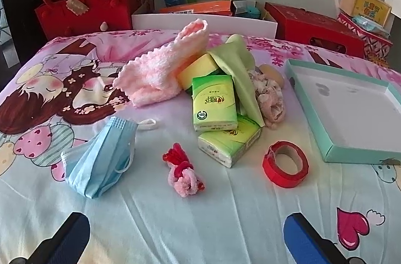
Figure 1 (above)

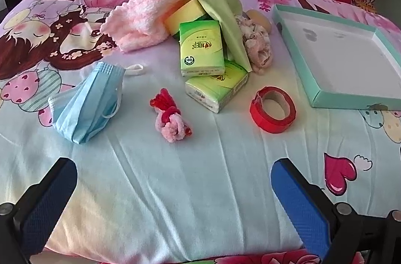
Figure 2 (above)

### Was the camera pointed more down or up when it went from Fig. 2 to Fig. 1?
up

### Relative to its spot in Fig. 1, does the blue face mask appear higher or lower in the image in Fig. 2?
higher

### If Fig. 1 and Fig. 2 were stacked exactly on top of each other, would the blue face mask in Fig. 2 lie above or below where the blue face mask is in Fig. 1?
above

